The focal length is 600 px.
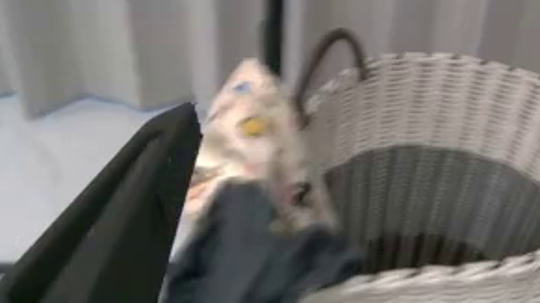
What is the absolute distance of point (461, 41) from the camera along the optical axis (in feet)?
4.37

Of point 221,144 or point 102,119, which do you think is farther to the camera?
point 102,119

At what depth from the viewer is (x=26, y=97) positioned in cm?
143.7

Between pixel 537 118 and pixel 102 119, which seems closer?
pixel 537 118

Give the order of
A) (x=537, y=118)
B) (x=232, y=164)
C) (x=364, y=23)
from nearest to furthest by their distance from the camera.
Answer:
(x=232, y=164), (x=537, y=118), (x=364, y=23)

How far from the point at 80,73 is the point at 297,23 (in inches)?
21.00

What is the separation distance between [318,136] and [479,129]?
0.894 ft

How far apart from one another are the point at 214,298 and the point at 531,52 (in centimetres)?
116.0

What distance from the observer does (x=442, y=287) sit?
1.514 feet

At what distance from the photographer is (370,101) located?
752mm

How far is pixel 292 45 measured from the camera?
4.434 ft

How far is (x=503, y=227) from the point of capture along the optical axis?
85.6 centimetres

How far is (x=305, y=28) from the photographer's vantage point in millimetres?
1327

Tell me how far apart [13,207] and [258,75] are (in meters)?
0.83

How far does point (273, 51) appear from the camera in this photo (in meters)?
0.74

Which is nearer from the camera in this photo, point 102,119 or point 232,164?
point 232,164

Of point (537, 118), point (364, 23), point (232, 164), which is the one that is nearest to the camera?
point (232, 164)

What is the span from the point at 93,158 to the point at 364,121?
0.74m

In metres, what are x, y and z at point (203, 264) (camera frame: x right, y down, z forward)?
(-0.047, 0.084, 0.466)

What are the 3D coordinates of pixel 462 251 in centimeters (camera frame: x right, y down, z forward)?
(30.2, 15.7, 90.8)

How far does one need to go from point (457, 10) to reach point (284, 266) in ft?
3.40

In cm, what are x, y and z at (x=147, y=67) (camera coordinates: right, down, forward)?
(-27.2, -19.3, 144.8)

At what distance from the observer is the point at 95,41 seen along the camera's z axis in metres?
1.44
